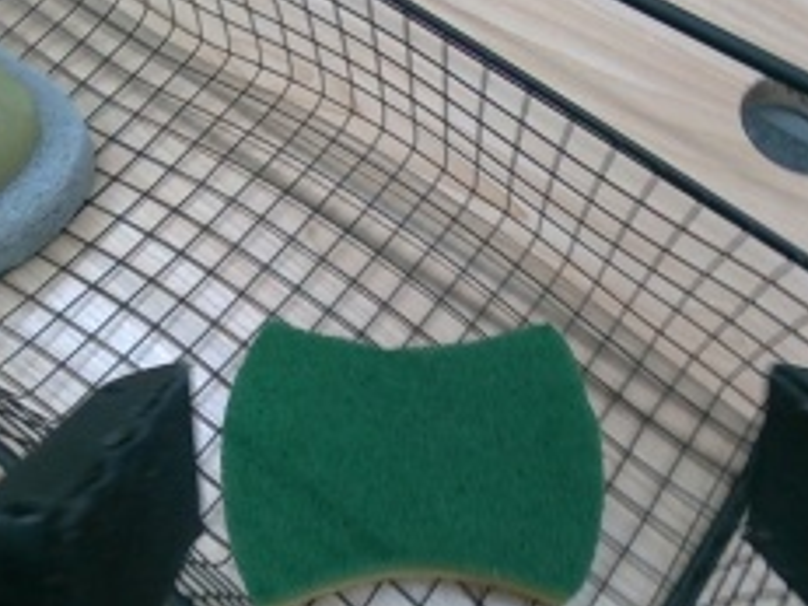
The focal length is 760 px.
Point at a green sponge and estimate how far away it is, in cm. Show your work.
Pixel: (414, 457)
Edge pixels: (225, 465), (599, 465)
Apparent size = 599 - 225 = 374 px
True size ≈ 10.8 cm
Depth = focal length * true size / apparent size = 760 * 10.8 / 374 = 21.9 cm
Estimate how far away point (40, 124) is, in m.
0.240
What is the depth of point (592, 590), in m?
0.215
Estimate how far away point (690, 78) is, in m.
0.293
